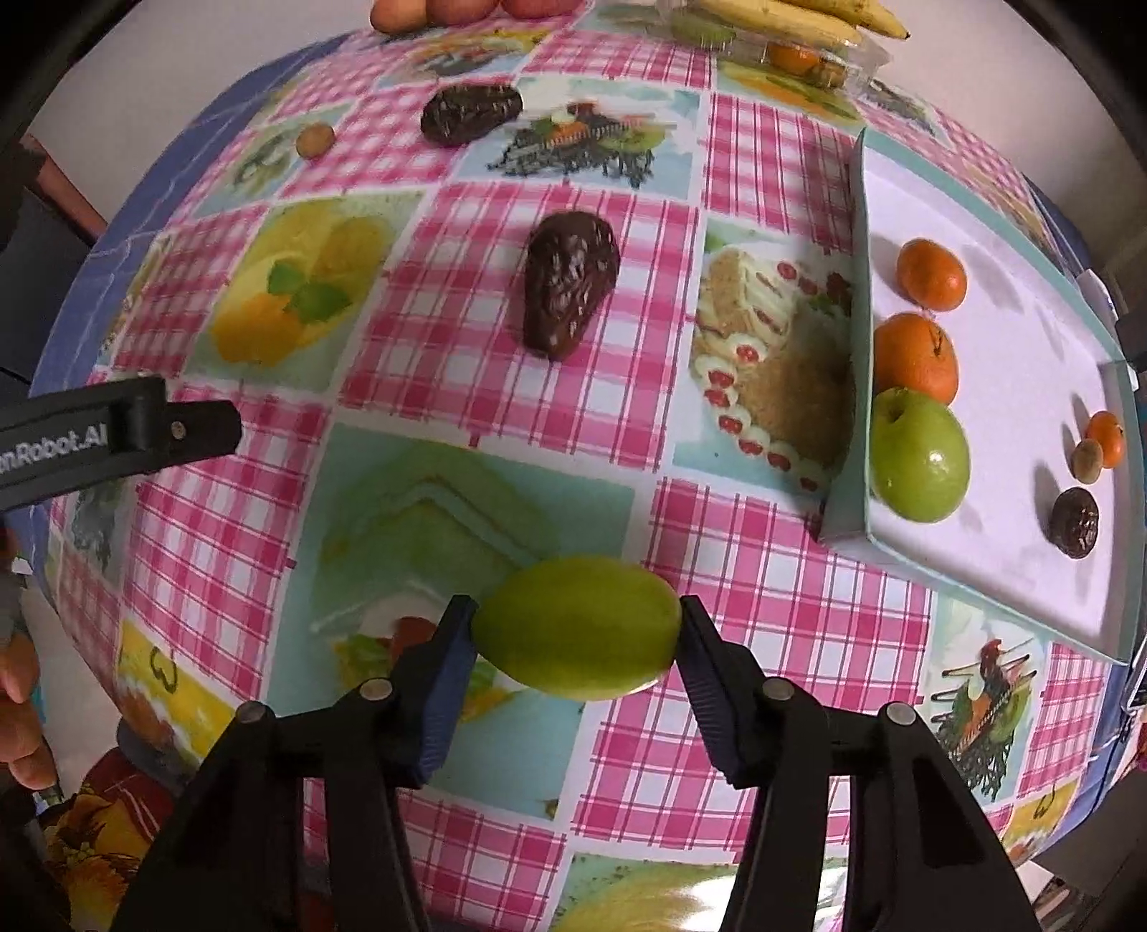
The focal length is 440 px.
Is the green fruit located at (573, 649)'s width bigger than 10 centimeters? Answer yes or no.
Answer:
No.
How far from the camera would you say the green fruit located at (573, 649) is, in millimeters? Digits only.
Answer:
94
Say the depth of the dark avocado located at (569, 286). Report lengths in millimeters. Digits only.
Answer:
128
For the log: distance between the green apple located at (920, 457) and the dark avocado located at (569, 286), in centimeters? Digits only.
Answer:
12.0
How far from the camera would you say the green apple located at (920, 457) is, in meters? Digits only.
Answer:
0.098
